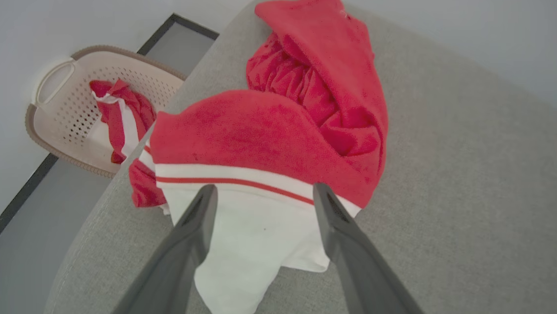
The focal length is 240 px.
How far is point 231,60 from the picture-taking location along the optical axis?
0.277 meters

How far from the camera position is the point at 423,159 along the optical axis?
24.3 centimetres

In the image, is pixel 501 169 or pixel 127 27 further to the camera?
pixel 127 27

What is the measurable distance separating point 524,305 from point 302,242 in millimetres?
211

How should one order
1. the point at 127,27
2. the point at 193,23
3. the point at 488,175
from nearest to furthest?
1. the point at 488,175
2. the point at 127,27
3. the point at 193,23

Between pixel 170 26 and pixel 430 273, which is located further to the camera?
pixel 170 26

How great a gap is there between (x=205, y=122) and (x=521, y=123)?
0.361m

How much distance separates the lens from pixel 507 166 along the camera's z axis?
0.833 feet

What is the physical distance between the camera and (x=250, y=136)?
0.559ft

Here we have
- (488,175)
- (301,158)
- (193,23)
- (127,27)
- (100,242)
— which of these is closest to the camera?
(301,158)

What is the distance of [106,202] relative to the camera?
212 millimetres

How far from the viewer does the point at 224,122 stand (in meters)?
0.174

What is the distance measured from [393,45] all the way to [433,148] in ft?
0.483

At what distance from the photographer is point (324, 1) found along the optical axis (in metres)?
0.286

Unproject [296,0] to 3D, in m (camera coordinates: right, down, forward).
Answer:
(0.024, -0.201, 0.302)

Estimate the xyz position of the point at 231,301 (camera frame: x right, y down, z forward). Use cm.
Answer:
(-3.4, 10.3, 17.2)

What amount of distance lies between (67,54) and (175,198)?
1.676 ft

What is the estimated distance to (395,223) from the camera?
217mm

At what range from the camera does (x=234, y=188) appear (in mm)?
164

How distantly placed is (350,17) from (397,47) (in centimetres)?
7.9

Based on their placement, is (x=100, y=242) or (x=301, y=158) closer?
(x=301, y=158)

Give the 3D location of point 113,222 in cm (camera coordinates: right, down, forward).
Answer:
(-14.5, 5.8, 20.5)

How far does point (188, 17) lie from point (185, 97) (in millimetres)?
581
